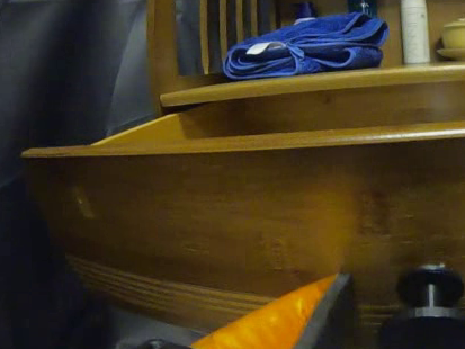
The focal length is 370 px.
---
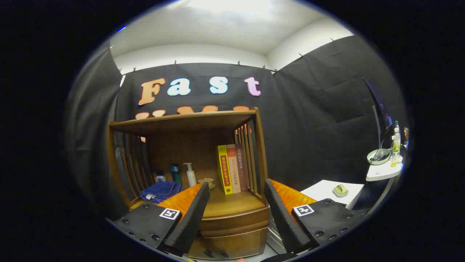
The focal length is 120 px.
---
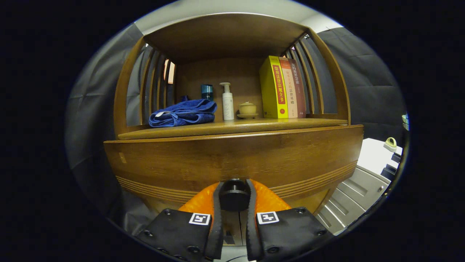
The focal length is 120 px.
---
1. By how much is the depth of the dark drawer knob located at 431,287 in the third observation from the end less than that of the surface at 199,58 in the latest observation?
14.0in
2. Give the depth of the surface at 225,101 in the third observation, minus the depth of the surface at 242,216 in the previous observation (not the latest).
6.4in
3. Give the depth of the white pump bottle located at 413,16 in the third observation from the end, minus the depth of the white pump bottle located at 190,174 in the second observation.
-3.8in
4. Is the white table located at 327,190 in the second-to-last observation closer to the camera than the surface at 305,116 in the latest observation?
no
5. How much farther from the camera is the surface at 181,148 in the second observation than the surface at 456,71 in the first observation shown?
14.7in
